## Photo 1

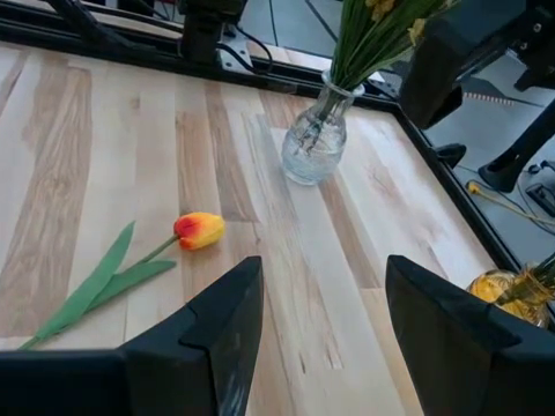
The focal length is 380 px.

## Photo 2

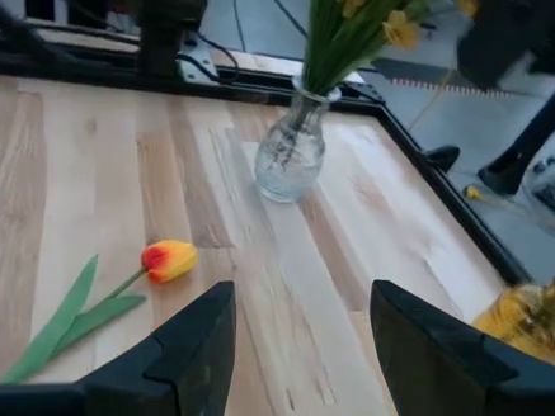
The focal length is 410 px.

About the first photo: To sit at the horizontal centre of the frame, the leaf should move right.
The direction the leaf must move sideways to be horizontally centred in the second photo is right.
